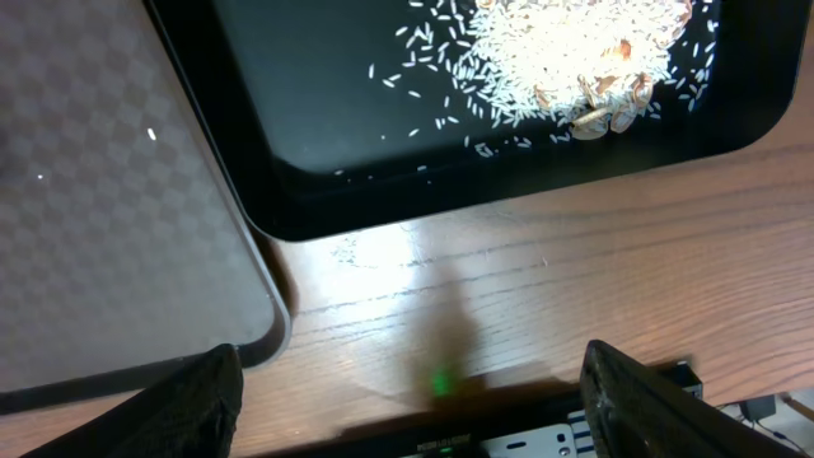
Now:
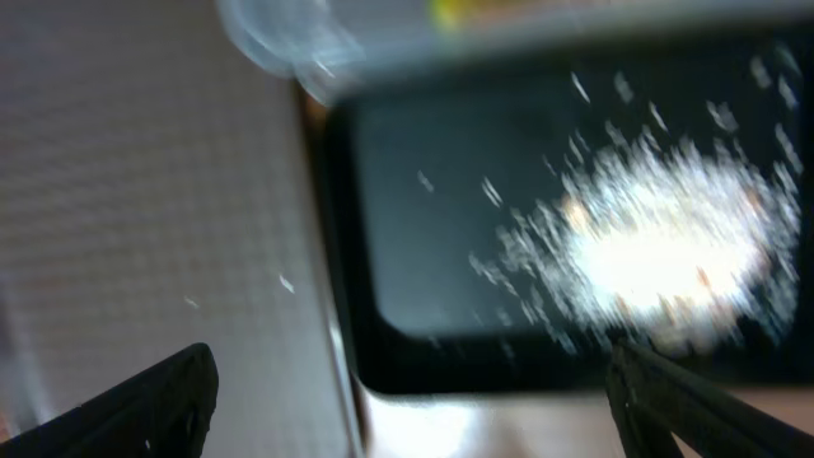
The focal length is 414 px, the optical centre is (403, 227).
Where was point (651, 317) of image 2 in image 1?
[571, 106]
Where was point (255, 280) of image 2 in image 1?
[111, 141]
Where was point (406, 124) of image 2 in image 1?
out of view
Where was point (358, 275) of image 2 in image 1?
[234, 110]
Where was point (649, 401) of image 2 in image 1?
on the gripper
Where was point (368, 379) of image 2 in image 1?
[274, 231]
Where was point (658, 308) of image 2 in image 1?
[578, 94]
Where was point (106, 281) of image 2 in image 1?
out of view
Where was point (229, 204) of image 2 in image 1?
[36, 40]
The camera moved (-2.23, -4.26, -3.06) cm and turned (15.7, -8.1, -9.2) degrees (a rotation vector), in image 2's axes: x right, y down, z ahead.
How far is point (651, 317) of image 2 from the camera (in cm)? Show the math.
Same point in image 1: (571, 106)
Lens distortion: small
Corrected for the turn = (571, 106) rotated by (-15.7, 8.1, 9.2) degrees = (646, 252)
Shift in y = 252 - 317 = -65 px
Pixels from centre = 252 - 227 = 25 px
Depth = (focal length × move down - pixels from centre × move ahead) / shift = (414 × (-4.26) - 25 × (-3.06)) / (-65) = (-1763.64 - (-76.5)) / (-65) = -1687.14 / (-65) = 26.0 cm
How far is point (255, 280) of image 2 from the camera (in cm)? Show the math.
Same point in image 1: (111, 141)
Lens distortion: small
Corrected for the turn = (111, 141) rotated by (-15.7, 8.1, 9.2) degrees = (205, 221)
Shift in y = 221 - 280 = -59 px
Pixels from centre = 221 - 227 = -6 px
Depth = (focal length × move down - pixels from centre × move ahead) / shift = (414 × (-4.26) - (-6) × (-3.06)) / (-59) = (-1763.64 - 18.36) / (-59) = -1782 / (-59) = 30.2 cm
